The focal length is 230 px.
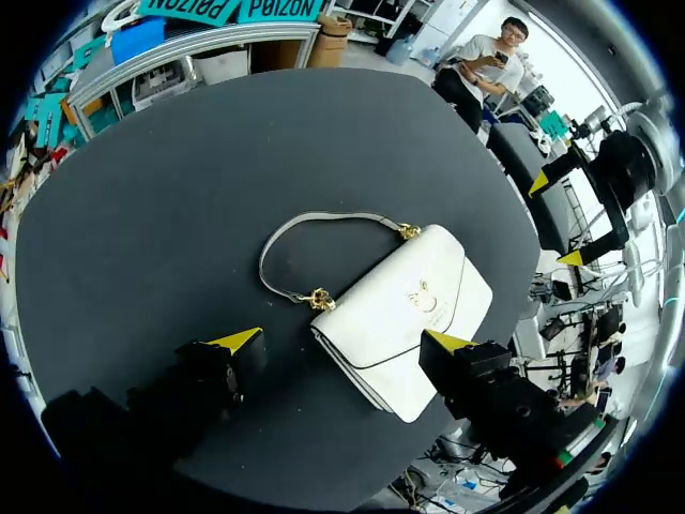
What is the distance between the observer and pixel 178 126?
23.1cm

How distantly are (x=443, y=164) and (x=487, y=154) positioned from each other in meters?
0.28

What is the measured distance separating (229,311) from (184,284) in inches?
2.21

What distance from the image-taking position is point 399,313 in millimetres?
199

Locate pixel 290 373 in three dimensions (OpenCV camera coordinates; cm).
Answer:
(-5.1, 11.8, 20.0)

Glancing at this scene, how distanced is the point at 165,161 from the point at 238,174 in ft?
0.37

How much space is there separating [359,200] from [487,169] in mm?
443

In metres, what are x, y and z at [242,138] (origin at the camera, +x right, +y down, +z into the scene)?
(-0.137, -0.159, 0.261)

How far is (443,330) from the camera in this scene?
0.680 ft

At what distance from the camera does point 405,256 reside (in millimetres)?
235

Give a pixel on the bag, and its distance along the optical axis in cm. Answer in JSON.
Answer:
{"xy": [412, 311], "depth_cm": 20.4}

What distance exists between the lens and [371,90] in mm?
410

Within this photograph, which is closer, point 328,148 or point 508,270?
point 328,148

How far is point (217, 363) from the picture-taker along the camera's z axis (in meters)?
0.07

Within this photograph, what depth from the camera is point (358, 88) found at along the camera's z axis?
15.52 inches

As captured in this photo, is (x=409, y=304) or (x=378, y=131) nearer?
(x=409, y=304)

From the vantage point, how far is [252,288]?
213 millimetres

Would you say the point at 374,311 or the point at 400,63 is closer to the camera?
the point at 374,311
